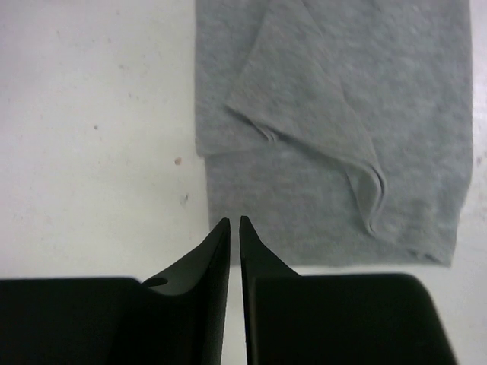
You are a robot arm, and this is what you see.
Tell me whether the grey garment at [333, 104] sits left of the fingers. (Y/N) N.
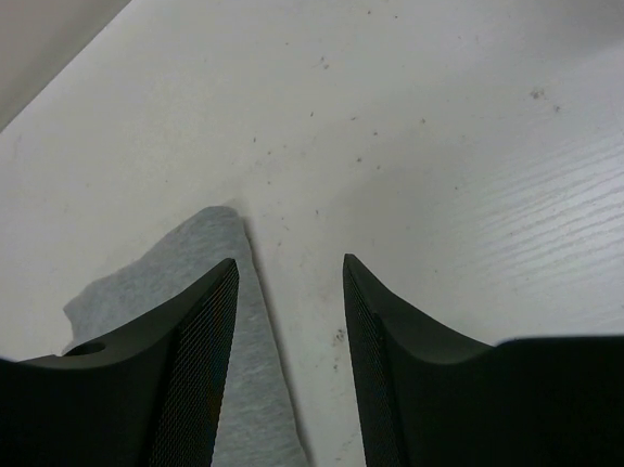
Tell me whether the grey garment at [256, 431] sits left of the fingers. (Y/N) Y.
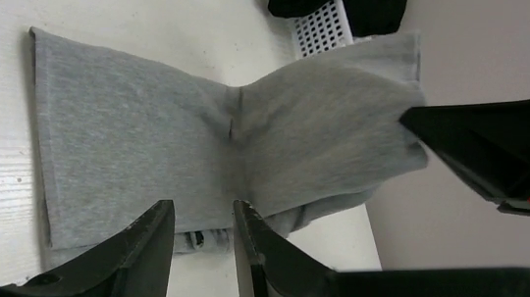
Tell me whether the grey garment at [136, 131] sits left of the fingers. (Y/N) Y.
